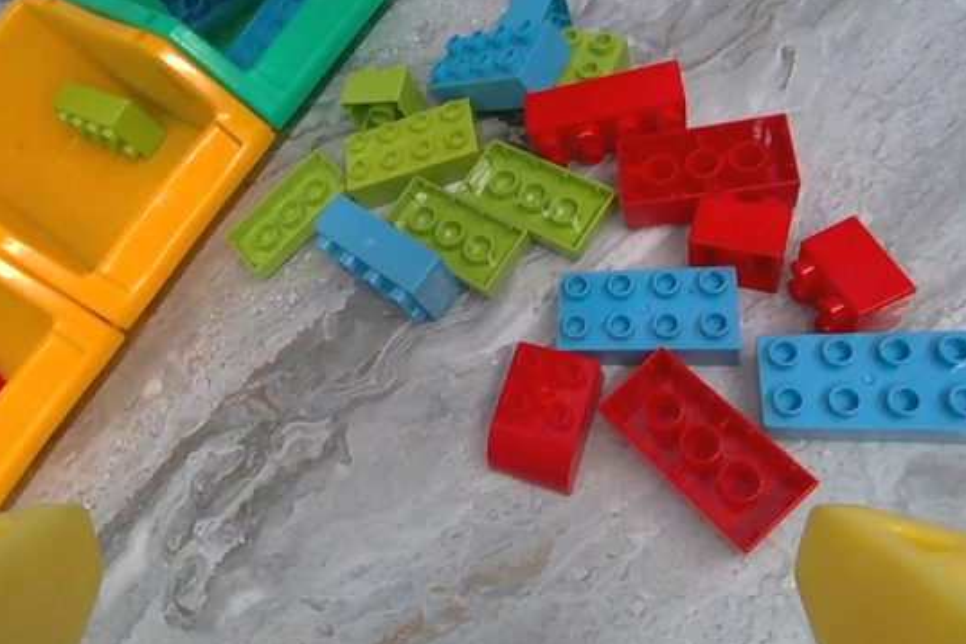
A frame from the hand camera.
(1) If the camera image is displayed rotated a half-turn, which side, right or left, would the light blue lego at (848, 385) be on relative to the blue brick at (619, 315)?
Solution: Left.
(2) If a tool sweeps the blue brick at (619, 315) rightward in the camera image, does the blue brick at (619, 315) get closer to the light blue lego at (848, 385)?
Solution: Yes.
